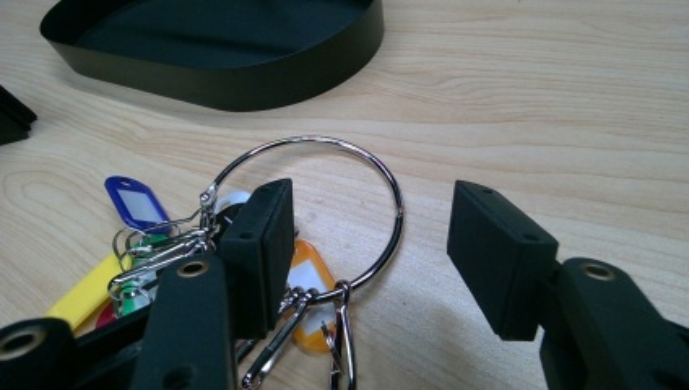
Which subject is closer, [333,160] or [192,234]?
[192,234]

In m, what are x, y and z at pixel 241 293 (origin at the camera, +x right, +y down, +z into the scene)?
(-0.022, 0.021, 0.074)

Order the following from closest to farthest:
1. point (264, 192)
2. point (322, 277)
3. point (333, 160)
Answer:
point (264, 192), point (322, 277), point (333, 160)

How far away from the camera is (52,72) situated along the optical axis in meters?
0.288

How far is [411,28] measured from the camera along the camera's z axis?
239mm

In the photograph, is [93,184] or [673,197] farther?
[93,184]

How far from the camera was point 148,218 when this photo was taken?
0.159 meters

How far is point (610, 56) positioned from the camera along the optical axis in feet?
0.620

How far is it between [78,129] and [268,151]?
14.5 cm

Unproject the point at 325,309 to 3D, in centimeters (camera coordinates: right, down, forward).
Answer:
(-0.6, 4.0, 12.3)

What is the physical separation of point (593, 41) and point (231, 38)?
9.63 inches

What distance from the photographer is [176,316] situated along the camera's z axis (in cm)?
5.7

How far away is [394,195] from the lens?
0.155m

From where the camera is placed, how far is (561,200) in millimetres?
141

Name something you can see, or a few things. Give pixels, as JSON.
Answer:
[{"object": "large steel key ring", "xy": [314, 142]}]

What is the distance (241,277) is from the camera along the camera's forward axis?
73mm

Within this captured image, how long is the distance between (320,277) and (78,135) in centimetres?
20.1

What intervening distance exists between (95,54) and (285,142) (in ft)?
0.536
